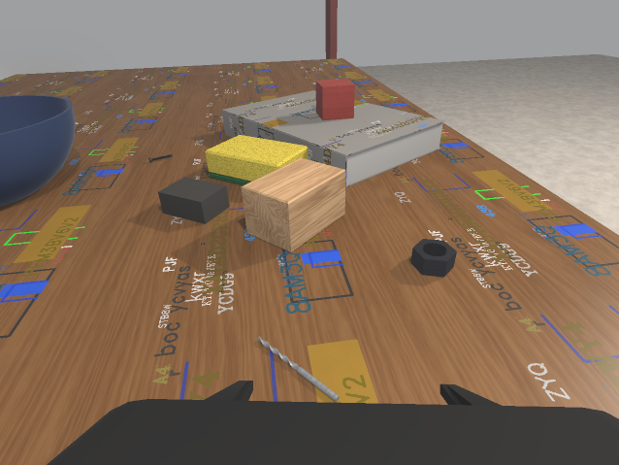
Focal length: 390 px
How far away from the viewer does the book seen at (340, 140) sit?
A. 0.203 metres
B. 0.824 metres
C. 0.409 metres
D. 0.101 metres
C
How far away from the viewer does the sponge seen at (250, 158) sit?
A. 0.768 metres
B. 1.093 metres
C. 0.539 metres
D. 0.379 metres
D
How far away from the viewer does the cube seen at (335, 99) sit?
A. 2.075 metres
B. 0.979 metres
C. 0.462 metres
C
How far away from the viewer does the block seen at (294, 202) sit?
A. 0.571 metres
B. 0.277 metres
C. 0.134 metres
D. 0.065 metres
B
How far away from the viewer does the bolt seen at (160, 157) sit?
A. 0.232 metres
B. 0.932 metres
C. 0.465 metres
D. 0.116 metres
C
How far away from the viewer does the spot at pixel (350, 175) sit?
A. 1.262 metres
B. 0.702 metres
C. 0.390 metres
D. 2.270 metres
C
